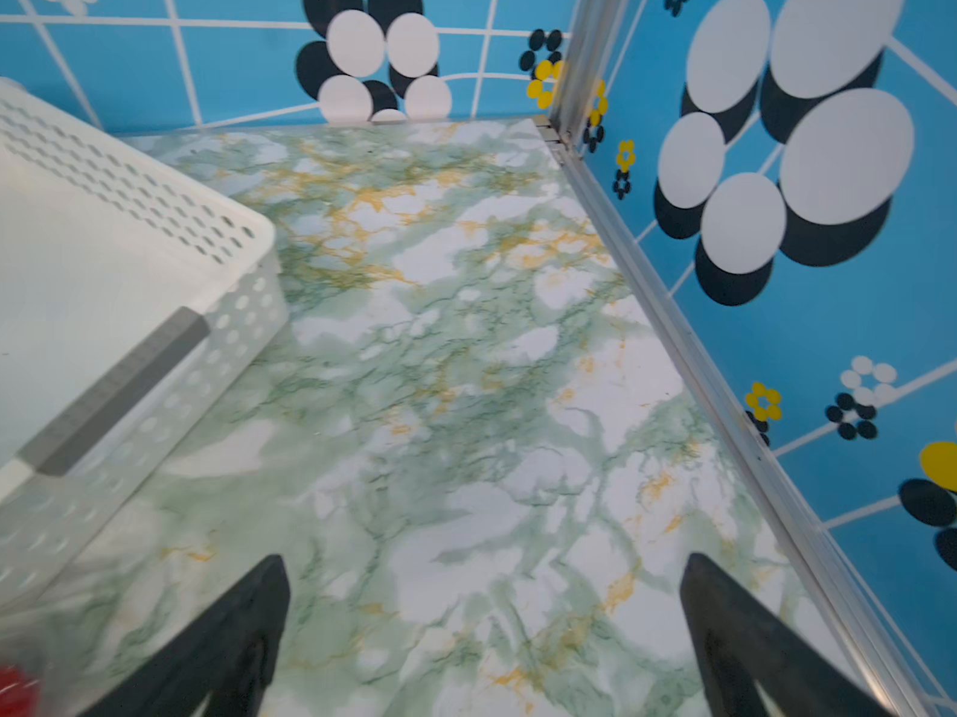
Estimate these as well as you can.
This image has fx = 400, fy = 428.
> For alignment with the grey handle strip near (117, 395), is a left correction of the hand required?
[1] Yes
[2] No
[1] Yes
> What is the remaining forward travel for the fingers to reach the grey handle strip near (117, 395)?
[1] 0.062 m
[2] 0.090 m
[2] 0.090 m
